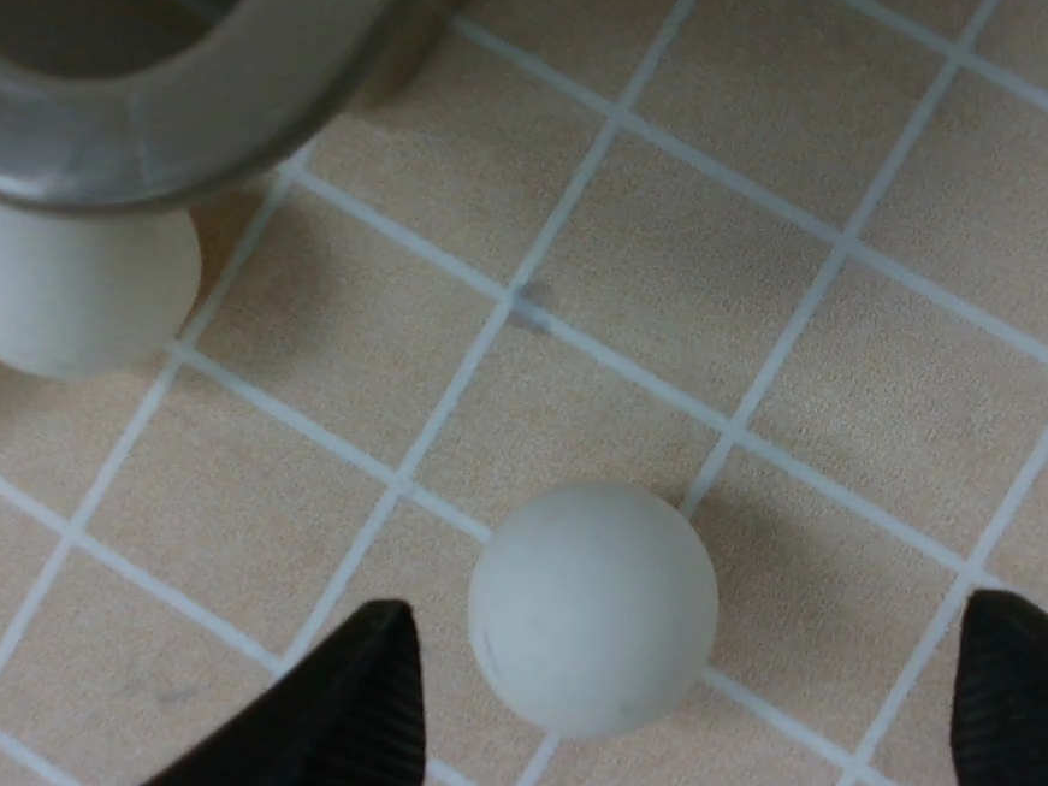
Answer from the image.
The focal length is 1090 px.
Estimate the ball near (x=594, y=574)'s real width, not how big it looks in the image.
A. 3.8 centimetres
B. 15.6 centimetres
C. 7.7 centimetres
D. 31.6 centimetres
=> A
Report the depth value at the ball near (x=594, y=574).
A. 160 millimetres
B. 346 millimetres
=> A
